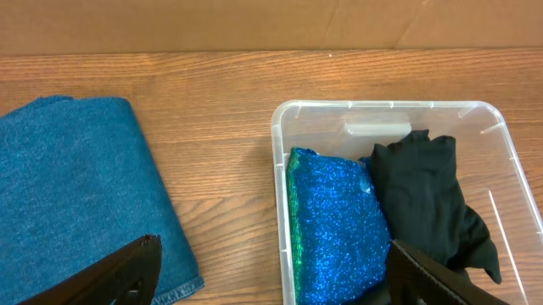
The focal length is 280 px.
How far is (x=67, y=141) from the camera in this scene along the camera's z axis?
330 millimetres

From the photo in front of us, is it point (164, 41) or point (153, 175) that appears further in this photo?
point (164, 41)

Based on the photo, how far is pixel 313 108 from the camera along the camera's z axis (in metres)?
0.301

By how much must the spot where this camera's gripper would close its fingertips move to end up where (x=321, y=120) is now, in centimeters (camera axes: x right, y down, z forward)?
(5.7, -7.2, 22.8)

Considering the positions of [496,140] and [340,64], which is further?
[340,64]

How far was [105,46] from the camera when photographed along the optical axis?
0.434m

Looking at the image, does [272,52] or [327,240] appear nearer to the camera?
[327,240]

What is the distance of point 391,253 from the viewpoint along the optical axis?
92 millimetres

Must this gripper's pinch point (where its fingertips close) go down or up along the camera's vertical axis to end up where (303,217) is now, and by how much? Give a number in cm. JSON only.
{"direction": "down", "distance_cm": 4.5}

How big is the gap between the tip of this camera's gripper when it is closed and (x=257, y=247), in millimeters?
292

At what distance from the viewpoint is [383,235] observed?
336 mm

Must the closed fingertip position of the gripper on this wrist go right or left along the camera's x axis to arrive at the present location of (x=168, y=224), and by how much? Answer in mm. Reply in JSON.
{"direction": "left", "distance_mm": 123}

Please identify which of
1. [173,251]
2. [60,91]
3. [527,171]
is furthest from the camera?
[527,171]

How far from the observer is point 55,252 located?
0.978ft

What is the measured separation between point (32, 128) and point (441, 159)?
488mm

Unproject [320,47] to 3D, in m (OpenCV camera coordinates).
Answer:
(0.086, -0.192, 0.495)

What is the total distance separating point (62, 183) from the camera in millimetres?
318

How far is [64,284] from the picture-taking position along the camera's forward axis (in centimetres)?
6.2

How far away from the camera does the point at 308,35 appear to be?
0.467m

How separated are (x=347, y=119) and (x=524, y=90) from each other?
44.8 cm

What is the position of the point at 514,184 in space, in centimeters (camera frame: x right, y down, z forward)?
(26.6, 3.4, 30.0)

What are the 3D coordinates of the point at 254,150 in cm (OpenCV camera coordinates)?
(-2.8, -0.5, 41.9)

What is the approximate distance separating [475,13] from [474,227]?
371 mm

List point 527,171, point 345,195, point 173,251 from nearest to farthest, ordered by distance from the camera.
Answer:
point 173,251 → point 345,195 → point 527,171

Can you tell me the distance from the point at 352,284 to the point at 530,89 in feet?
1.730

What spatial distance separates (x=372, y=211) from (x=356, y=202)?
2.1 centimetres

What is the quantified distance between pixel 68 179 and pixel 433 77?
59.3cm
